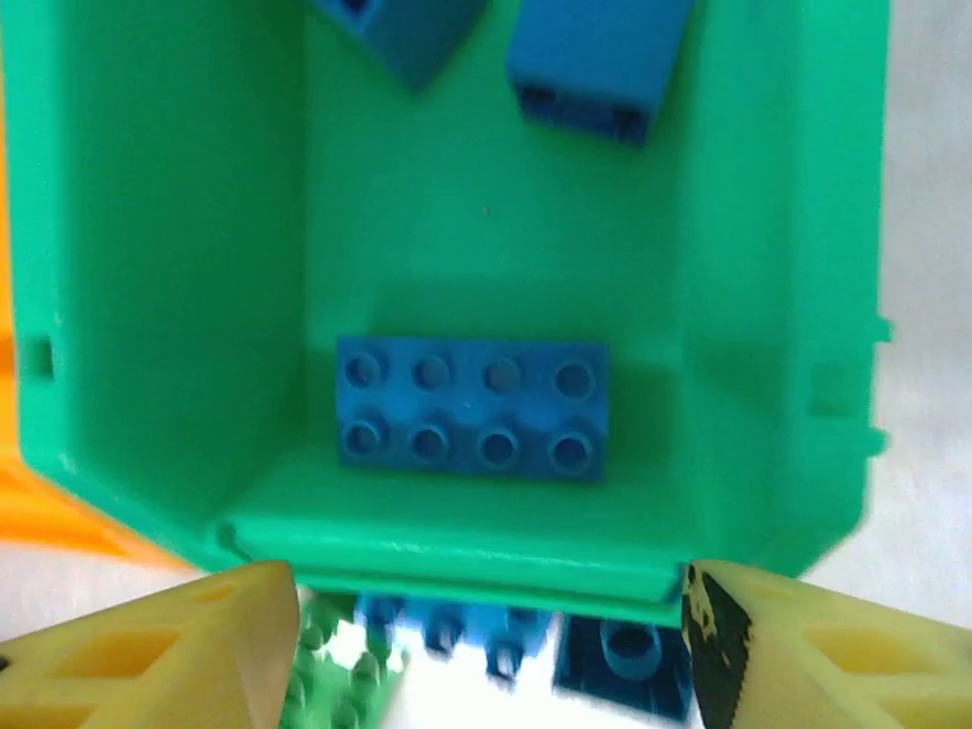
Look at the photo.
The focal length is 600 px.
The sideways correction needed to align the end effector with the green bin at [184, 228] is 6 centimeters left.
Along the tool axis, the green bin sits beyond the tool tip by 5 centimeters.
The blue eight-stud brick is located 5 centimeters from the end effector's fingertips.
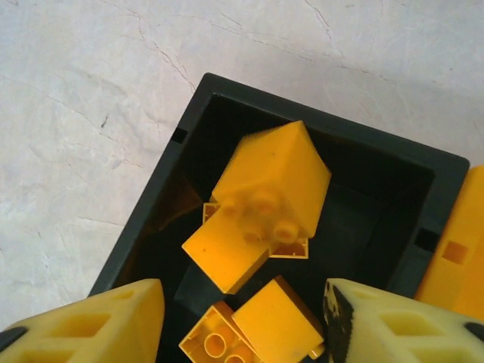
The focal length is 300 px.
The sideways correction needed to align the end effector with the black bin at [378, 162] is 6 centimeters right.
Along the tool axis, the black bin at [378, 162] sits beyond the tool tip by 5 centimeters.
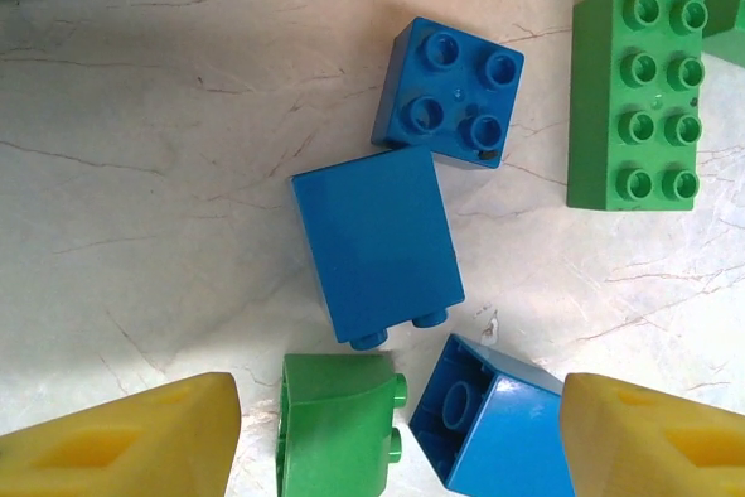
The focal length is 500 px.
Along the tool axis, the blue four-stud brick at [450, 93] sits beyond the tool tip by 6 centimeters.
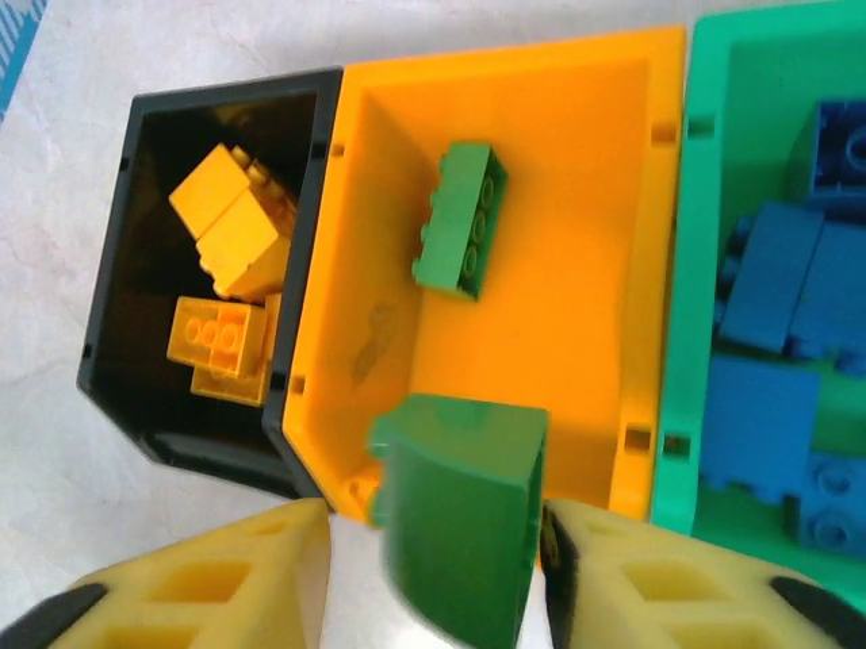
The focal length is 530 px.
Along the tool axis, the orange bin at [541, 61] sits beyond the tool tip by 13 centimeters.
